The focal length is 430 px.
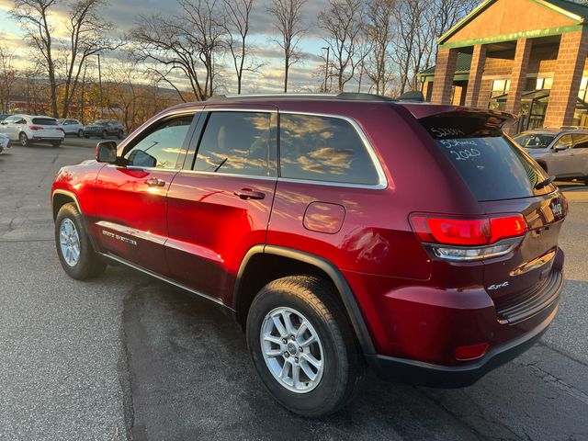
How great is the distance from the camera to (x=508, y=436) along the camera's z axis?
242 centimetres

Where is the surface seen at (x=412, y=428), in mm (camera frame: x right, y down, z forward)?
(673, 1186, 2473)

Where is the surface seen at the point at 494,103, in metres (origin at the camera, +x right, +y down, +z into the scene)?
(10.79, -6.30, 23.33)

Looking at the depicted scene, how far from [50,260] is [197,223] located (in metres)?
3.09

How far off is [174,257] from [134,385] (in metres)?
0.92

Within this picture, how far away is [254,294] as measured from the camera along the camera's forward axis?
291 cm

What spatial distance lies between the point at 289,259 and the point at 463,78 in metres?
25.4

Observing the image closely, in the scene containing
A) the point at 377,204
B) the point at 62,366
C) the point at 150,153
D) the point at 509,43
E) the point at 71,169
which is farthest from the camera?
the point at 509,43

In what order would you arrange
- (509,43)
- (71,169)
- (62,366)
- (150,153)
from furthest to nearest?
(509,43)
(71,169)
(150,153)
(62,366)

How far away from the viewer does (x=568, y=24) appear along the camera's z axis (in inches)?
623

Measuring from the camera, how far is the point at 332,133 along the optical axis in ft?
8.07

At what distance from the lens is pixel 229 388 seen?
9.13 ft

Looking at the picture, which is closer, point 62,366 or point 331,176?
point 331,176

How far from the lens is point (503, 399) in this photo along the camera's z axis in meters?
2.78

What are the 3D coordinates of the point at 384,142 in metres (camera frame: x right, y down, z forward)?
(0.46, -0.40, 2.22)

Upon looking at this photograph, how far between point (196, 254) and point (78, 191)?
6.27 ft

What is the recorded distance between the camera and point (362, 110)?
236cm

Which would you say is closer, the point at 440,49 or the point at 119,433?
the point at 119,433

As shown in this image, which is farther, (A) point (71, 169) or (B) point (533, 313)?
(A) point (71, 169)

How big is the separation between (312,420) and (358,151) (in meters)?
1.54

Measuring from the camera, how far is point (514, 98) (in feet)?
59.0

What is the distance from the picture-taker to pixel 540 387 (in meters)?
2.92

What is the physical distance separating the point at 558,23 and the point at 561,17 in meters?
0.22
